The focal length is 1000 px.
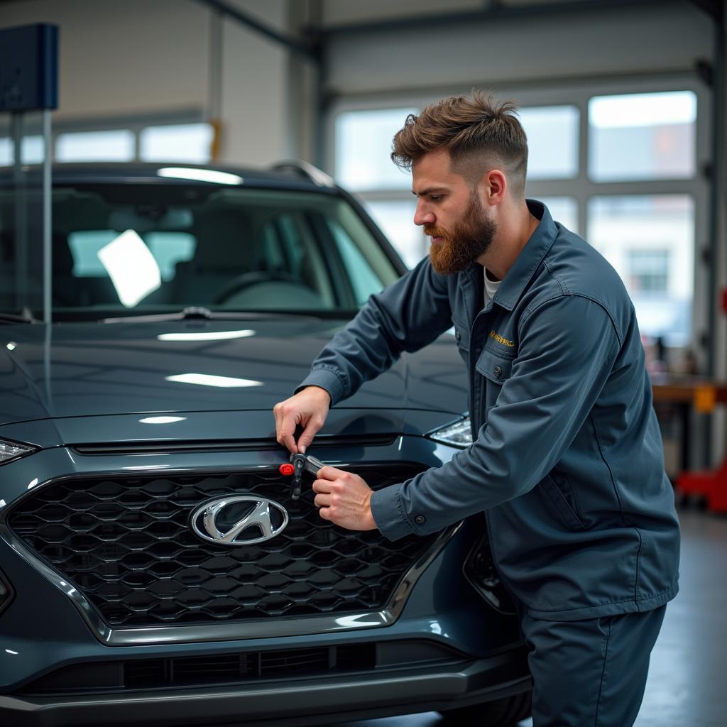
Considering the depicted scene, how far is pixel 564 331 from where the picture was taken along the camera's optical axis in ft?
5.74

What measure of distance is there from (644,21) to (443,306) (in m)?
6.23

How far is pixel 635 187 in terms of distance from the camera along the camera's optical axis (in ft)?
25.8

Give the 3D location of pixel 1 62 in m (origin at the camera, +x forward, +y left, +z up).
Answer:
(3.15, 1.14, 0.95)

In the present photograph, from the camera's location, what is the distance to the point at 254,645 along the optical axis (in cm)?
183

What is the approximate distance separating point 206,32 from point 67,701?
28.2 ft

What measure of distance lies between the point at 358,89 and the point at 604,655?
7689 mm

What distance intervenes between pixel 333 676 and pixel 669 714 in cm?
144

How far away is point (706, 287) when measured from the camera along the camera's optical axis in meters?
7.66

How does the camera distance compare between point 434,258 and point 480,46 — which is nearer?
point 434,258

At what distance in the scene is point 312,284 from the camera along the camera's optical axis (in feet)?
11.0

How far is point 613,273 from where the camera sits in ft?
6.10

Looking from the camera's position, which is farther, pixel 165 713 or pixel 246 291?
pixel 246 291

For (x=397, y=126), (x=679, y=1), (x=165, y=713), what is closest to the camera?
(x=165, y=713)

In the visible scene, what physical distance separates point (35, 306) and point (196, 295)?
19.1 inches

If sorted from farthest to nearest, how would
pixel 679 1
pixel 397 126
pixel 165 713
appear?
pixel 397 126 → pixel 679 1 → pixel 165 713

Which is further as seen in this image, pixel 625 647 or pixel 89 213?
pixel 89 213

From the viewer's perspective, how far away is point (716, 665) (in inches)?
132

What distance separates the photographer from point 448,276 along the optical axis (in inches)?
86.8

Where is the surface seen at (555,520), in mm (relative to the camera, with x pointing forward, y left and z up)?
(1912, -368, -300)

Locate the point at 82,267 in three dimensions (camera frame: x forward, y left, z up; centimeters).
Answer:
(300, 85, 29)

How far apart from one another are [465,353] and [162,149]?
8.63 metres

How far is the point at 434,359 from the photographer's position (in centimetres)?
238
